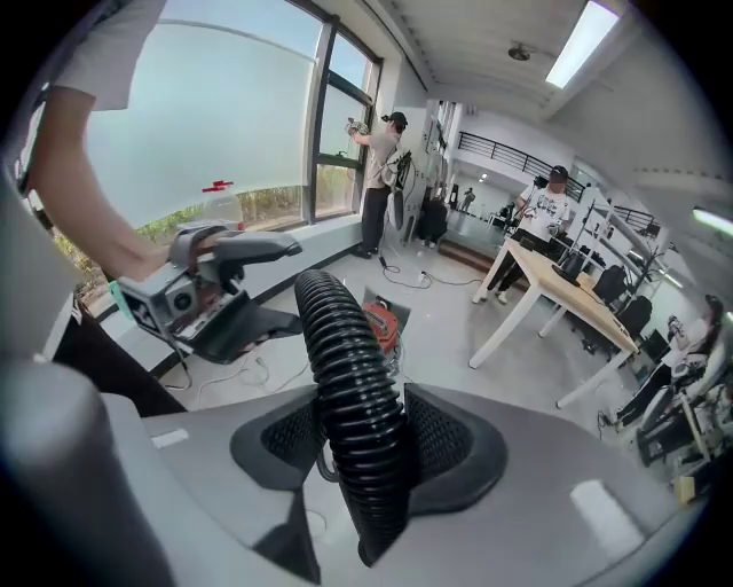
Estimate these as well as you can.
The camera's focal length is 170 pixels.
> Which is the closer of the two, the spot at pixel (305, 227) or the spot at pixel (263, 227)?
The spot at pixel (263, 227) is closer to the camera.
> Which is the closer of the two, the spot at pixel (308, 225) or the spot at pixel (469, 276)?
The spot at pixel (308, 225) is closer to the camera.
> Which is the closer of the two, the spot at pixel (417, 253) or the spot at pixel (502, 335)?
The spot at pixel (502, 335) is closer to the camera.
> Check: the spot at pixel (482, 271) nearer than 4 m to camera? Reply YES or NO.
YES
> How far apart, point to point, are the spot at pixel (417, 253) and the spot at pixel (305, 227)? A rough figure will do.
About 1.6 m.
> I need the actual distance from the spot at pixel (469, 276) to the spot at pixel (263, 227), not the on-screen one. A rough figure will do.
My estimate is 2.4 m.
> Now find how far the spot at pixel (482, 271) is from the spot at pixel (308, 225). A rough figure will do.
Best guess: 2.5 m.
